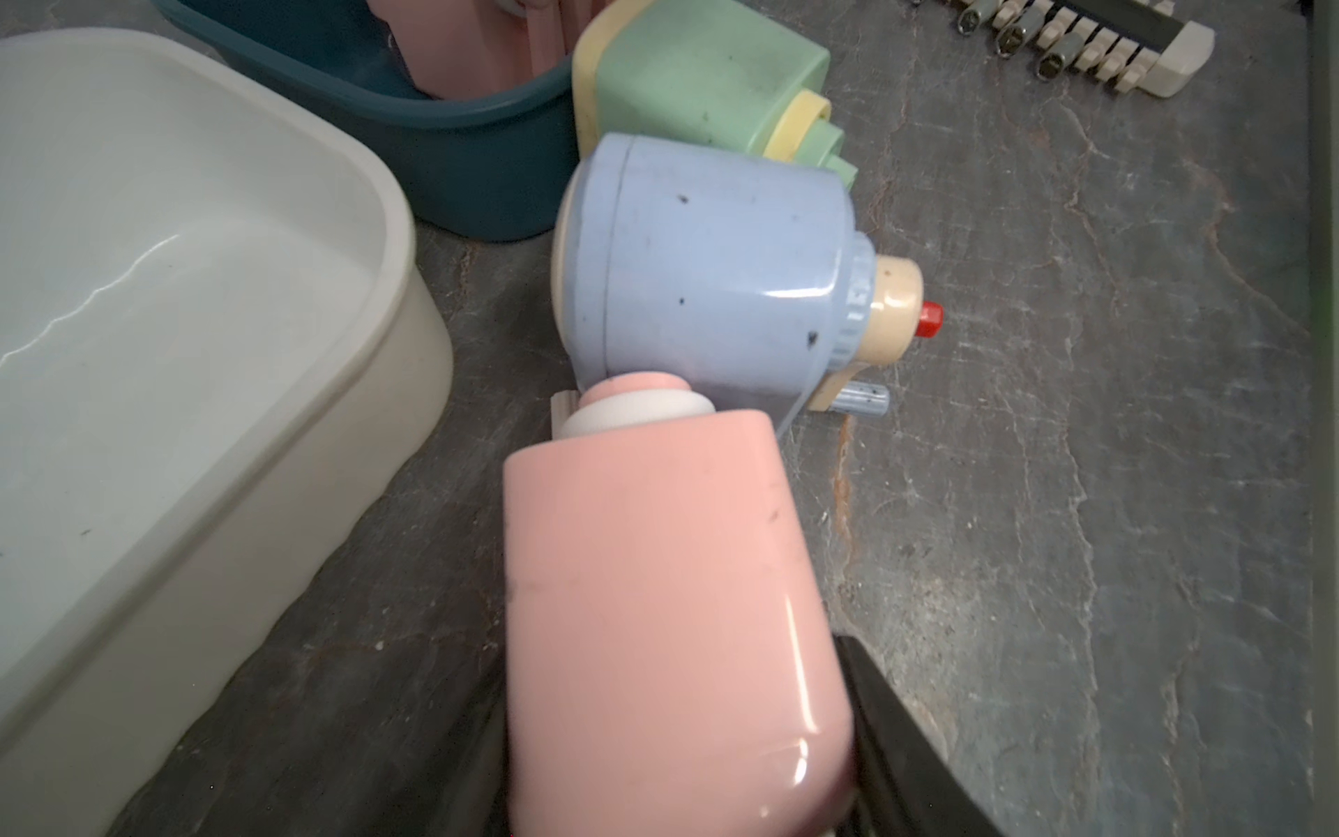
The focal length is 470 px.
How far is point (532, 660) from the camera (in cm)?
6.3
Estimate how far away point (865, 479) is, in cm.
16.6
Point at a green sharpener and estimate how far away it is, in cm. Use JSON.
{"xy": [709, 78], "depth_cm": 12.5}
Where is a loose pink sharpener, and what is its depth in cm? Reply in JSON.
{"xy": [667, 580], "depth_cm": 6.6}
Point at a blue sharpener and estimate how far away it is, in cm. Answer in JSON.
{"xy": [709, 266], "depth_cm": 9.2}
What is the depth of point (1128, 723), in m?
0.14
